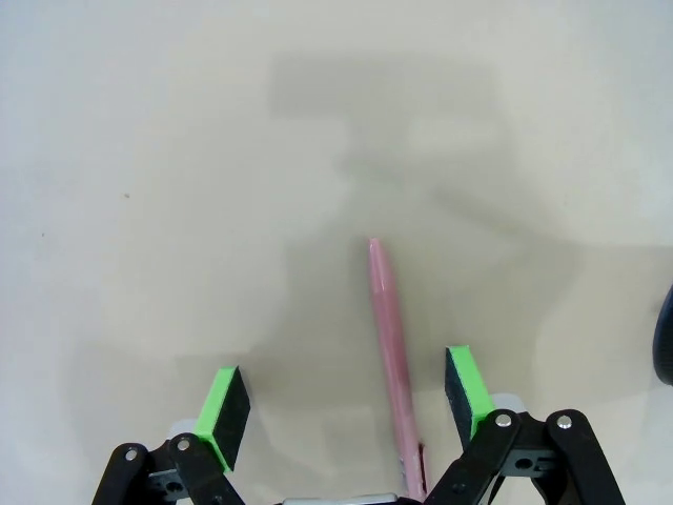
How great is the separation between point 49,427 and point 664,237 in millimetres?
357

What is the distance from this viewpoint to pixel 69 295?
151 mm

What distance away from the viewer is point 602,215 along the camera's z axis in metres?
0.129

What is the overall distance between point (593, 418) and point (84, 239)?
0.261 m

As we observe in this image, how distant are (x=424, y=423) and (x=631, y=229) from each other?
0.125 metres

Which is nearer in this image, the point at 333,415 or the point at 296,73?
the point at 296,73

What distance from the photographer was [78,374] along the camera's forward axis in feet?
0.535

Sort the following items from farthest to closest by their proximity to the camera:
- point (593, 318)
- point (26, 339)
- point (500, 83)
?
1. point (26, 339)
2. point (593, 318)
3. point (500, 83)

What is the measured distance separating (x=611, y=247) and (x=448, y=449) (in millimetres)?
117

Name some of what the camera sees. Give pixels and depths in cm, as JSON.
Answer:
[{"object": "brown table", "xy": [157, 158], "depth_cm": 13.3}, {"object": "slim pink-red pen", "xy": [388, 325], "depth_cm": 14.2}]

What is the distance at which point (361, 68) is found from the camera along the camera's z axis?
12.2 centimetres

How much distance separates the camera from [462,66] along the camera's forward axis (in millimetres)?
119

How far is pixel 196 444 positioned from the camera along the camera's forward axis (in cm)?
9.4

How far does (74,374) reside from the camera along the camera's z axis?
6.42 inches

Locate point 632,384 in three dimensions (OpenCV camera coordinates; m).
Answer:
(0.153, 0.065, 0.148)

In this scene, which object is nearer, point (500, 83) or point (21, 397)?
point (500, 83)

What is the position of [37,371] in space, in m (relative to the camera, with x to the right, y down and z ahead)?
(-0.174, 0.065, 0.166)

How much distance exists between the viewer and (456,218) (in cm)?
13.3
